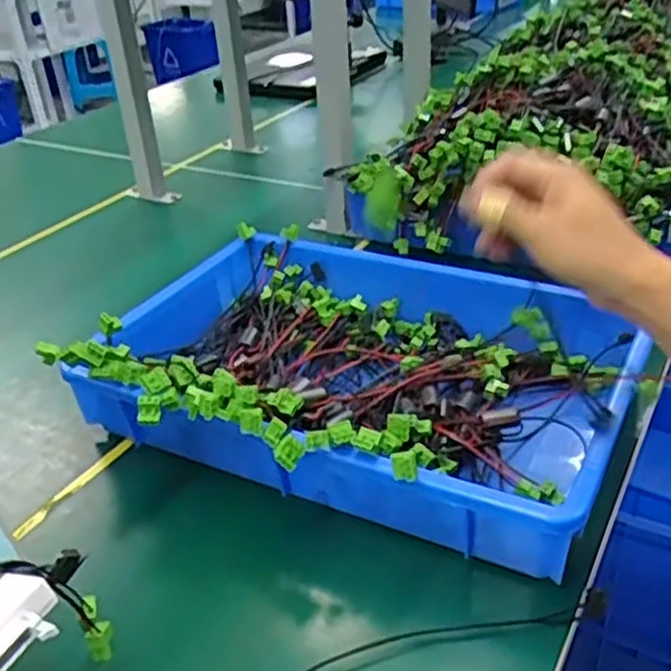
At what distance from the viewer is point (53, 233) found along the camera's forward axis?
3.384ft

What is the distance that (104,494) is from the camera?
2.024ft

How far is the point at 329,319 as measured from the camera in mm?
756

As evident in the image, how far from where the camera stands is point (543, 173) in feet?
1.65

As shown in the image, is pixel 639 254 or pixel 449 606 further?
pixel 449 606

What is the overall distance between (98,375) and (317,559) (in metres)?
0.22

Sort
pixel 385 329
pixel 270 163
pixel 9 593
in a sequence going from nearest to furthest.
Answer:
pixel 9 593 < pixel 385 329 < pixel 270 163

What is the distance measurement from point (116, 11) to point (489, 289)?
639 millimetres

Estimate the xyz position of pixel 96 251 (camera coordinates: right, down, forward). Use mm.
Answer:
(-332, -116, 1066)

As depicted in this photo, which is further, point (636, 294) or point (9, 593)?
point (636, 294)

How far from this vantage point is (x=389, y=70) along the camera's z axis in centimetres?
168.0

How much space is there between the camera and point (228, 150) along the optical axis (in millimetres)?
1287

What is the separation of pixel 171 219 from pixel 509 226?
708mm

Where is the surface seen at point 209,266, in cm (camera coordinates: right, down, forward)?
(-12.7, -6.9, 77.1)

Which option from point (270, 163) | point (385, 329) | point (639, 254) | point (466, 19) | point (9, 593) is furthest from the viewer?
point (466, 19)

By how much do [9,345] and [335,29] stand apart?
1.831 feet

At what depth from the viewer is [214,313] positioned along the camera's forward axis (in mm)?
767

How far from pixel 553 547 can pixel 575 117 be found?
0.54m

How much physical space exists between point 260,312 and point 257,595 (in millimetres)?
305

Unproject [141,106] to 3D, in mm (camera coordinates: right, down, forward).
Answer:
(-271, -321, 1086)

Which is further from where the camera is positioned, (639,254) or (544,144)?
(544,144)

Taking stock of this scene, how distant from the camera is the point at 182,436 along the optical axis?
1.984 feet

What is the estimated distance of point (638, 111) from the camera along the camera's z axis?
920 millimetres
